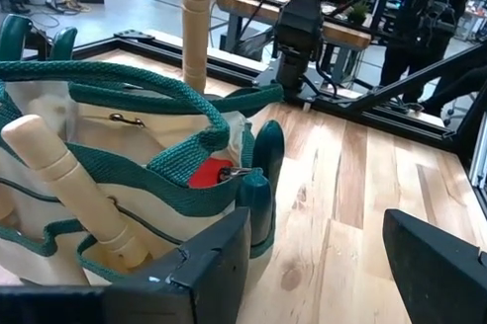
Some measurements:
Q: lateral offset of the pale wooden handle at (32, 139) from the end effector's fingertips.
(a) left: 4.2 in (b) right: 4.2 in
a
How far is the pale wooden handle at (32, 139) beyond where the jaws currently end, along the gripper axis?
0.7 in
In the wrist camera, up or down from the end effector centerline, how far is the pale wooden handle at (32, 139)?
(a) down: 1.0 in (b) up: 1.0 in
b
